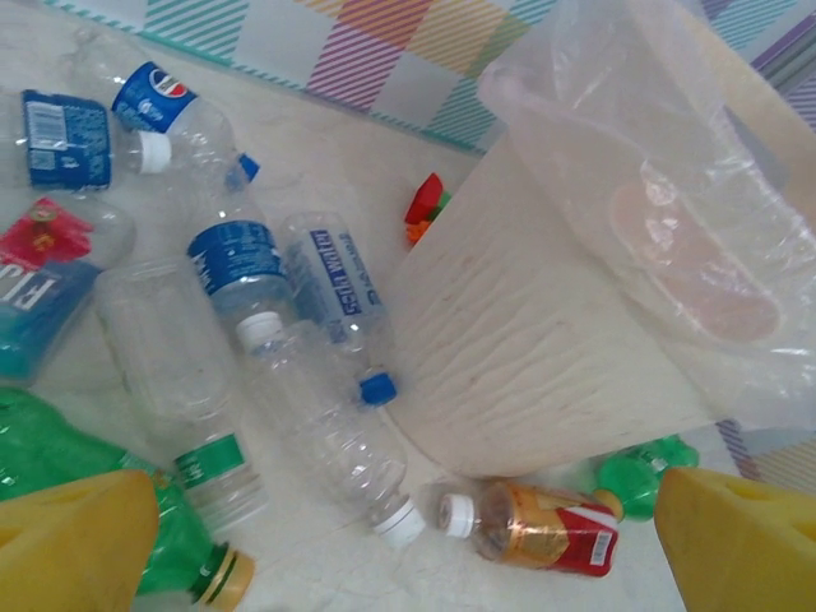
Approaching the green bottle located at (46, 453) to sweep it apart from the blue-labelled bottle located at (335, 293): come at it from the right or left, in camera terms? Right.
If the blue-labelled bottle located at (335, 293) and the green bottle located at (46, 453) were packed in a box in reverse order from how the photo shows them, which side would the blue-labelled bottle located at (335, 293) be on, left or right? Left.
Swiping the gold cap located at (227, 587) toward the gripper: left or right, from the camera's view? Right.
